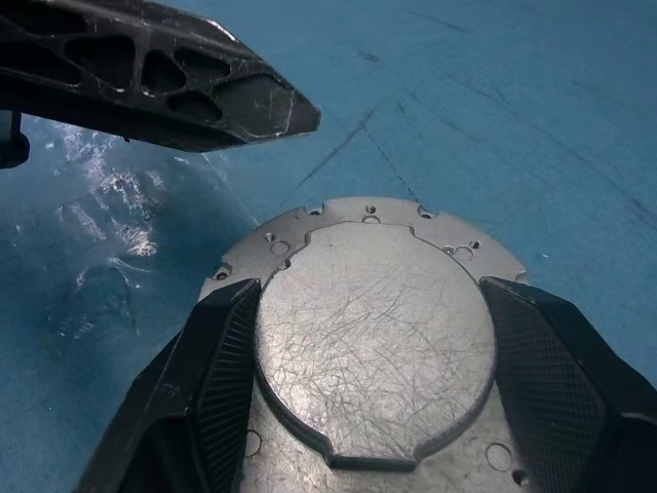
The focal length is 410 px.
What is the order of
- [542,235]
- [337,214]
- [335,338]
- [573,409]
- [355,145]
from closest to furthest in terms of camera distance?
[573,409]
[335,338]
[337,214]
[542,235]
[355,145]

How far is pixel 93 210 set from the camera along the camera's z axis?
0.532 ft

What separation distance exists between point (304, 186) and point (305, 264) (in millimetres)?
78

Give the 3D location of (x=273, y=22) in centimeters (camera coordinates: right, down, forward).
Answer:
(-3.0, -13.5, 24.1)

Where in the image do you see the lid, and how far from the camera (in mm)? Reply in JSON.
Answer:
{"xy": [376, 323], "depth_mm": 93}

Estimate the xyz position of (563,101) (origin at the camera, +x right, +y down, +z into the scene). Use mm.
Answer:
(128, -79, 215)

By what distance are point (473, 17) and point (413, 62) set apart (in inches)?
2.64

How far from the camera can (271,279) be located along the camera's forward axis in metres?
0.102

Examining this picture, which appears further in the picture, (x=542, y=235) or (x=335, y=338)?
(x=542, y=235)

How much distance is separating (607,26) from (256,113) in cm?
28.0

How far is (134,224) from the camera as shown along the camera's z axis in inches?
6.33

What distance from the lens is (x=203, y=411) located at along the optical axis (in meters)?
0.063

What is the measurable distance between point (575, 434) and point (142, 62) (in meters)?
0.100

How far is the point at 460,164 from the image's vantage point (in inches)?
7.32

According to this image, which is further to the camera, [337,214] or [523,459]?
[337,214]

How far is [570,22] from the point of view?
0.844 ft

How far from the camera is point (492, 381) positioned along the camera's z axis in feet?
0.279

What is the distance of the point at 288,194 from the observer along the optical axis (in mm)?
173
